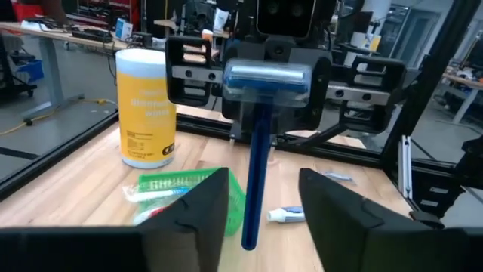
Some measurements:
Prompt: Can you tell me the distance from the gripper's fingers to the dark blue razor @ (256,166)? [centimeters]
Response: 1.9 centimeters

